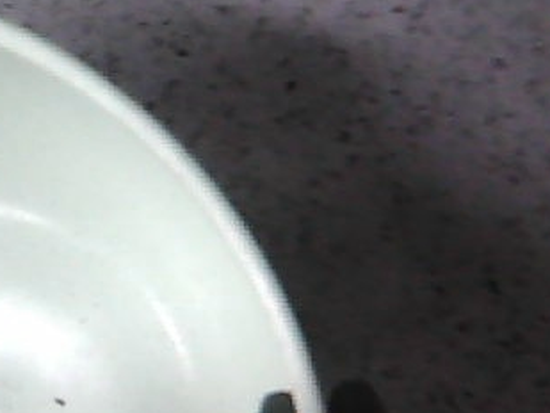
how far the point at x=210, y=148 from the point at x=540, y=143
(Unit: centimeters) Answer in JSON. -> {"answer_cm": 7.2}
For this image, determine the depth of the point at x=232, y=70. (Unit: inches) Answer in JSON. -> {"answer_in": 7.8}
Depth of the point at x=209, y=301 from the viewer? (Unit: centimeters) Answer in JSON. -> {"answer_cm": 14.1}
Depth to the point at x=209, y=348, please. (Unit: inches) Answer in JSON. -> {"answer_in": 5.7}
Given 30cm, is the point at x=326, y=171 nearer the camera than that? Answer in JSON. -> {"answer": true}
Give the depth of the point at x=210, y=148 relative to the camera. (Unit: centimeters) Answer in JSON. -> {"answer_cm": 19.7}
